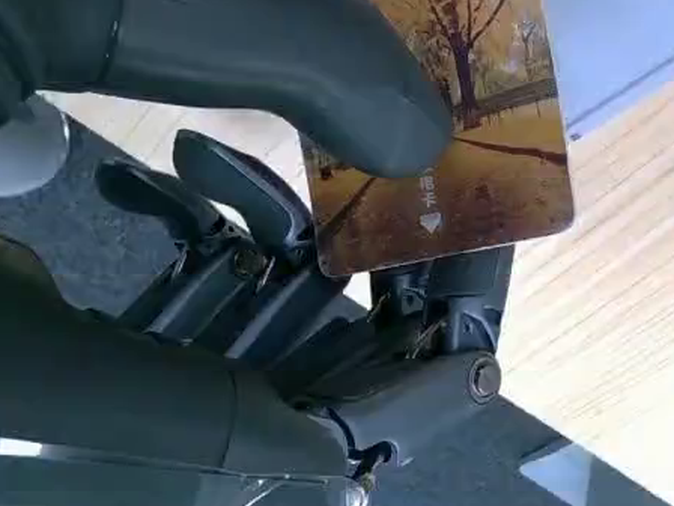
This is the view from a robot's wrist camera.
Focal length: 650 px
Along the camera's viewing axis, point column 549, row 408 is 10.3 in out.
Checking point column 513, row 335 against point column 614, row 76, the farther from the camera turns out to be point column 513, row 335.
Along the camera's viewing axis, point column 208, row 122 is 7.8 in out.
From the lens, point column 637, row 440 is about 10.7 in away.
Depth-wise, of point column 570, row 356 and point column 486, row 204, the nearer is point column 486, row 204.
